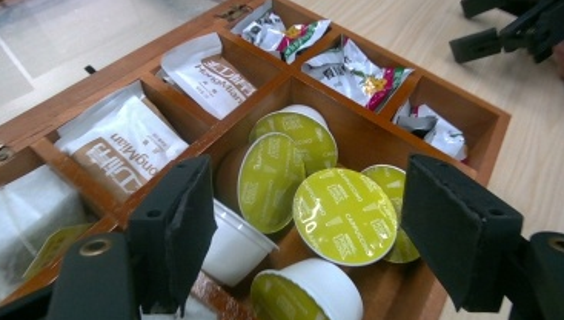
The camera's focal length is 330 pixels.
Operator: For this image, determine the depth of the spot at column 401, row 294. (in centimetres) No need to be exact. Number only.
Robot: 17
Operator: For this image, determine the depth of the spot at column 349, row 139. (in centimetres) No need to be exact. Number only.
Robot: 21
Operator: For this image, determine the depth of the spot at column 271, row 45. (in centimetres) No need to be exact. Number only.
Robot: 23
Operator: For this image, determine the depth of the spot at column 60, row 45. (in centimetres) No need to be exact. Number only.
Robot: 26
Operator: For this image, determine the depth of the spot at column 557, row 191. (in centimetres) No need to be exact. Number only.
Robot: 24
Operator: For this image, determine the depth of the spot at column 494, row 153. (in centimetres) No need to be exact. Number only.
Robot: 19
